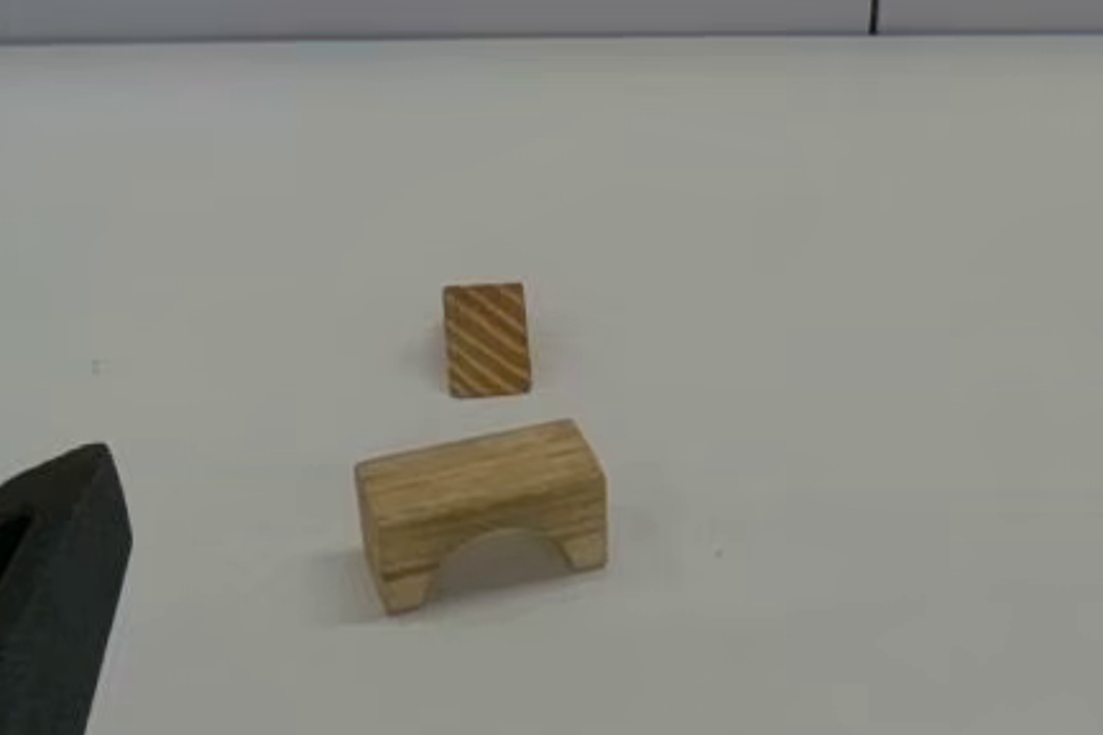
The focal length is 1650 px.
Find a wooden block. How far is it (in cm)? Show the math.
Pixel: (504, 481)
Endpoints: (364, 540), (603, 486)
Span in pixels = sqrt((603 - 364)^2 + (540 - 486)^2) = 245 px
Actual span: about 6.1 cm
Depth = focal length * actual span / span in pixels = 1650 * 6.1 / 245 = 41.1 cm
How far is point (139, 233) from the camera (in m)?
0.575
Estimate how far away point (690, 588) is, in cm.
43.4
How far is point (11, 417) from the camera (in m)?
0.492
